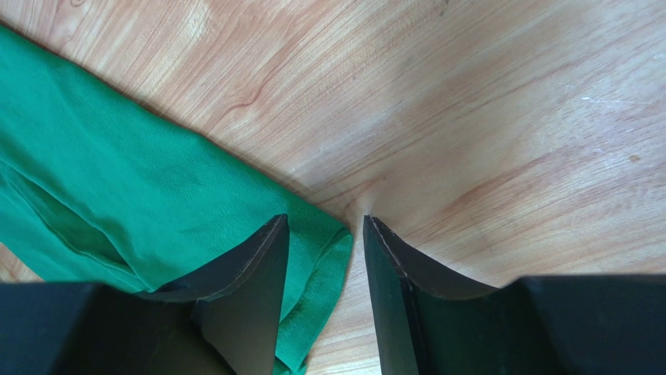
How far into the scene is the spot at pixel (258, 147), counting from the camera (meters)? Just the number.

0.166

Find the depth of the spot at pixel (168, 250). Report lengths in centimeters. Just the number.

21.8

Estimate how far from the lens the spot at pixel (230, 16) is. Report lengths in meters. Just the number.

0.149

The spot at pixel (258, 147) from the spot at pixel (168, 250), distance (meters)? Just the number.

0.107

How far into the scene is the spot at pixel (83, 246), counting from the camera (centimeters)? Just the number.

25.5

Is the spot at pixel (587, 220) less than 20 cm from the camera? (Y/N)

Y

